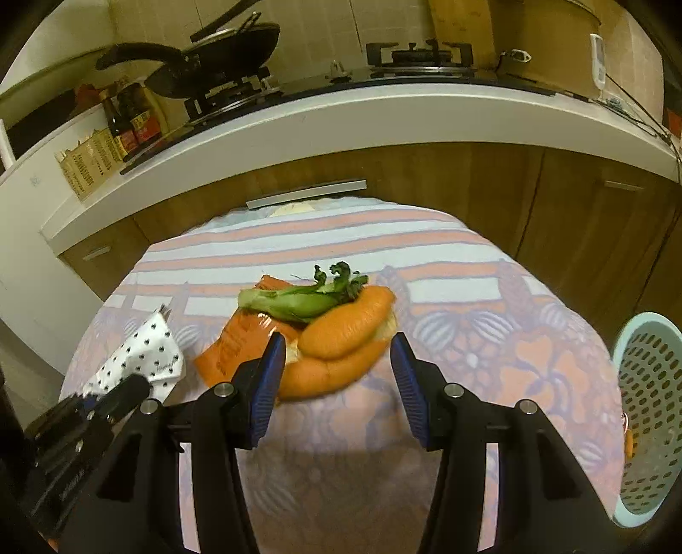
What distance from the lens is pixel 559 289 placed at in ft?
1.323

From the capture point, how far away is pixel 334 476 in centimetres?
11.7

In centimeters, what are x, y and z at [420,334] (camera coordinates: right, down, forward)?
(5.2, 3.7, 16.0)

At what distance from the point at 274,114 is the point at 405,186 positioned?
0.165 metres

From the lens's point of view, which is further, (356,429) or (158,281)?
(158,281)

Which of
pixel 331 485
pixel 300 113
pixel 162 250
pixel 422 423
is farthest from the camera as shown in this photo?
pixel 162 250

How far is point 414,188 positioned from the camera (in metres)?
0.283

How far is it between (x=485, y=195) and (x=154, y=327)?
1.175ft

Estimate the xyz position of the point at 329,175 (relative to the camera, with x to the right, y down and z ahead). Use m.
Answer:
(-0.012, -0.113, 0.275)

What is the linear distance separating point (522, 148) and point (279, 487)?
0.383 metres

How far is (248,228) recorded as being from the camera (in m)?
0.268

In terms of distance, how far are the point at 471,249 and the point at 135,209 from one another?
1.394 ft

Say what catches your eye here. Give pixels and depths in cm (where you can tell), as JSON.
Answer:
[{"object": "kitchen counter", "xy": [384, 115], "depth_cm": 20.8}, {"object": "light blue perforated basket", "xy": [648, 409]}, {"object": "green vegetable scrap", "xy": [299, 298], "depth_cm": 16.7}, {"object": "orange snack packet", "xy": [239, 345], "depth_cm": 17.0}, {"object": "orange peel", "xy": [341, 341], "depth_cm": 13.6}]

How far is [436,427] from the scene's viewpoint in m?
0.064

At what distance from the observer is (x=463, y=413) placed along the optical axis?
6.4 cm

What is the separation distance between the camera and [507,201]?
0.924 feet

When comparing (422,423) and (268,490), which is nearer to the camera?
(422,423)

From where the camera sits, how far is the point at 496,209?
0.963ft
